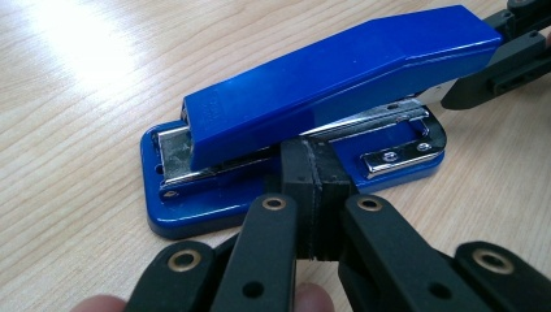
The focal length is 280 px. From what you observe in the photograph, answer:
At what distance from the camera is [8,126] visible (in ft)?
0.413

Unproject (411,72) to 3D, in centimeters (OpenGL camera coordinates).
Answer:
(4.3, 2.7, -9.0)

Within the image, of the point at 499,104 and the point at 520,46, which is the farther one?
the point at 499,104

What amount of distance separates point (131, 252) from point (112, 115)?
0.070 m

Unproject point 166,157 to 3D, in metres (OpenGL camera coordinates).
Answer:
(-0.040, -0.001, -0.104)

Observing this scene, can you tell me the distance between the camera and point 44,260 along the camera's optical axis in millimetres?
97

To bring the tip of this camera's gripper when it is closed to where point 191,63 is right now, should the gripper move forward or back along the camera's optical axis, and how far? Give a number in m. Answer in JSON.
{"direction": "forward", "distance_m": 0.051}

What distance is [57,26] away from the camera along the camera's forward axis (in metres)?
0.169

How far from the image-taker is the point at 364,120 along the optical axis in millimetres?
114

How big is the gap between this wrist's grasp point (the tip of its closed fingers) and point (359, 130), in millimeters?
28

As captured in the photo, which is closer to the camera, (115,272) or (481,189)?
(115,272)

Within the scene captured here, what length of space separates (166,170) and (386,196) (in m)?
0.092

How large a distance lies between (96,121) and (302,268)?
0.375ft

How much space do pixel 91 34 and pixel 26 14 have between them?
0.044m

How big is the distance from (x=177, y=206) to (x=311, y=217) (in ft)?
0.185

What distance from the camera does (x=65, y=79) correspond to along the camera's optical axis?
0.145 meters

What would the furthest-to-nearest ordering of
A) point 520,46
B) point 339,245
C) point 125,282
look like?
point 520,46 → point 125,282 → point 339,245

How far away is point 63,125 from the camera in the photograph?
0.424 ft

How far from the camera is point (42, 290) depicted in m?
0.092

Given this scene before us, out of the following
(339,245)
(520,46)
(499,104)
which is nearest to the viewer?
(339,245)

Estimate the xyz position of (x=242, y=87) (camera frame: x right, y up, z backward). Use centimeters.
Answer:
(-1.1, 2.3, -9.5)

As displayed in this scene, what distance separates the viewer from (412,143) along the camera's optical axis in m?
0.121

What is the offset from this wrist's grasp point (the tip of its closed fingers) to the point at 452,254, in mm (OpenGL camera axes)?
(62, -37, -1)

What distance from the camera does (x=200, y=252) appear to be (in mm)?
50

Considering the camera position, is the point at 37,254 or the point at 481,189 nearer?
the point at 37,254

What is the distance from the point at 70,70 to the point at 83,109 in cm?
3.2

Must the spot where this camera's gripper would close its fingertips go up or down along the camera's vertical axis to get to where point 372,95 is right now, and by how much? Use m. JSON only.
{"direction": "up", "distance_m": 0.021}
